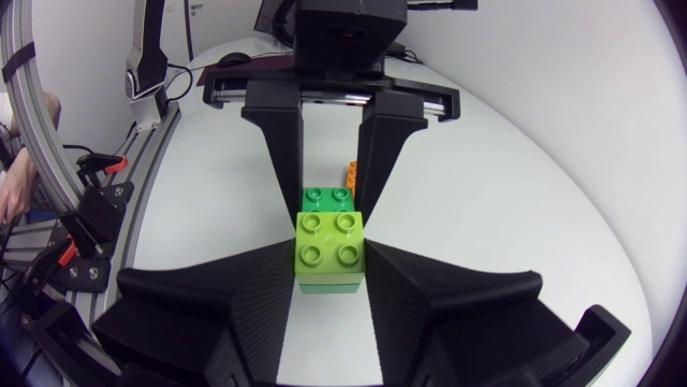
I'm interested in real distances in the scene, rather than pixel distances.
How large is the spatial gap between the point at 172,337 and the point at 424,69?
1.034 metres

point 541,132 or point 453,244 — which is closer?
point 453,244

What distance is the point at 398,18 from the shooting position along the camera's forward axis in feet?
0.246

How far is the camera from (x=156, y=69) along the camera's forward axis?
321 mm

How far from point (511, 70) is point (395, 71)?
40.2 cm

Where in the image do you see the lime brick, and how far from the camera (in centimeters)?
(330, 247), 11.5 centimeters

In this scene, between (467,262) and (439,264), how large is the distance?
23.4 cm

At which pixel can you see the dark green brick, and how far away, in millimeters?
(326, 198), 144 millimeters

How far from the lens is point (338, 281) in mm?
117

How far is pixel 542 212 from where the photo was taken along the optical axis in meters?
0.309

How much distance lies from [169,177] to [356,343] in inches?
13.38

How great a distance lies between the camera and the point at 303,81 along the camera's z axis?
123 mm

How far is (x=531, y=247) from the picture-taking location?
0.256 m

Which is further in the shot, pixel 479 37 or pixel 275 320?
pixel 479 37

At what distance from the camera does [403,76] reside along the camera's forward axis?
735mm

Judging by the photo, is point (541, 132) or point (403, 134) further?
point (541, 132)

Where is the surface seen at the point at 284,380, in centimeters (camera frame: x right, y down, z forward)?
(-4.1, 16.4, 14.9)

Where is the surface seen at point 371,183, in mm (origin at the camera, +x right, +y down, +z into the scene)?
(21, 1, 136)

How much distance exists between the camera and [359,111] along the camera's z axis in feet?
1.647

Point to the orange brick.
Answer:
(351, 171)
